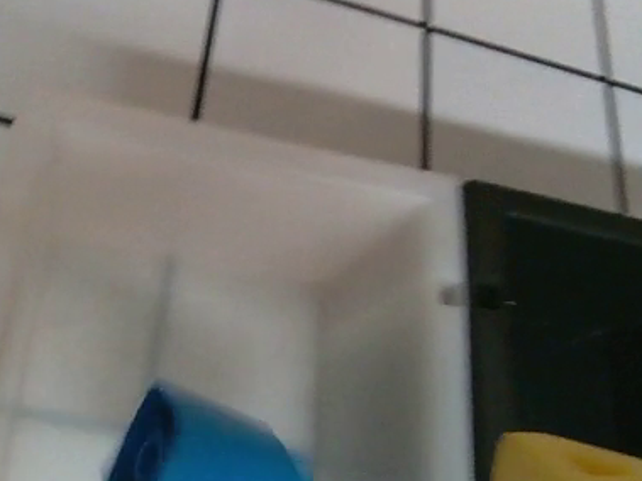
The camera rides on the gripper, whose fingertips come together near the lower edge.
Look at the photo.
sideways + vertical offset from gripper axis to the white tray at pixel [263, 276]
right 1.0 cm / down 4.9 cm

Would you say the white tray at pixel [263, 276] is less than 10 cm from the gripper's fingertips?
no

